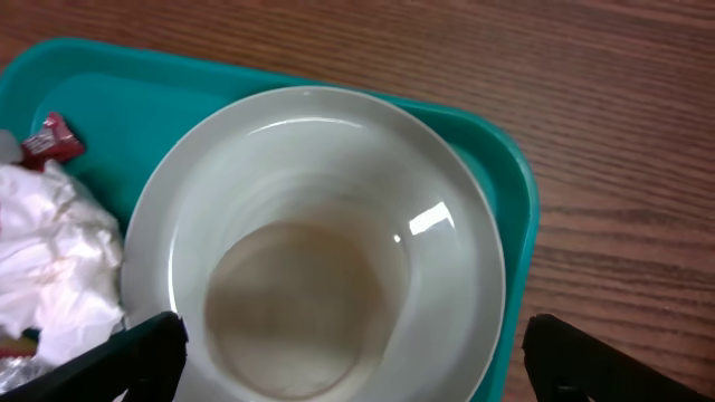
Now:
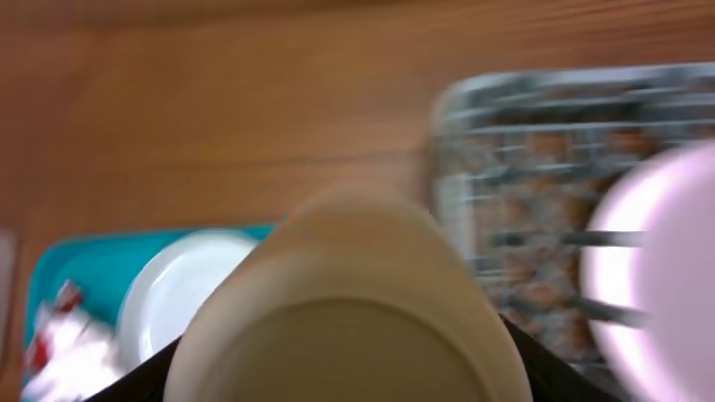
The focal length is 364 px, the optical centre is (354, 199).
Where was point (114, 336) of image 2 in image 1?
[119, 231]
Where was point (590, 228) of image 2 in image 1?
out of view
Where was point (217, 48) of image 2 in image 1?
out of view
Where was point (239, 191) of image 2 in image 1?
[405, 36]
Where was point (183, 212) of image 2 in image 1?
[290, 47]
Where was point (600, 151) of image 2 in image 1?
out of view
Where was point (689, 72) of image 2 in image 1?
out of view
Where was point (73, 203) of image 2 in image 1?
out of view
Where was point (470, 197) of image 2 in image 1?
out of view
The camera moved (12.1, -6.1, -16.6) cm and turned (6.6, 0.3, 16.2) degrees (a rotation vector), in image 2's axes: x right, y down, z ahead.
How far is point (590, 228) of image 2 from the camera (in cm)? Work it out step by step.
In image 1: out of view, so can't triangulate
Depth by eye: about 31.8 cm
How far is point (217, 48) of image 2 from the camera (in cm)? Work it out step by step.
In image 1: out of view, so can't triangulate
Depth by eye: about 39.2 cm
